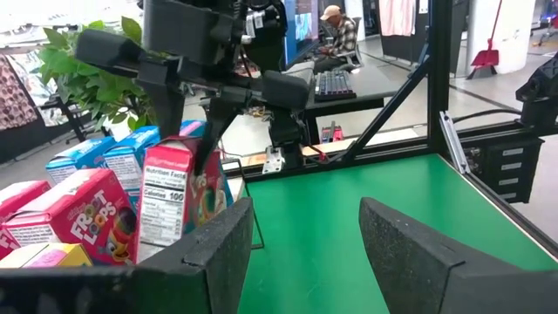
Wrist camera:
the blue box near (80,157) lateral side vs the fingertips: Left.
remaining TCP advance to the yellow box near (41,254): 2.3 cm.
gripper line-up move for the yellow box near (41,254): 13.5 cm to the left and 4.1 cm down.
the pink-red cereal box near (22,192) horizontal side vs hand: Left.
forward gap from the jaw tips along the gripper's pointing direction to the pink-red cereal box near (22,192): 12.6 cm.
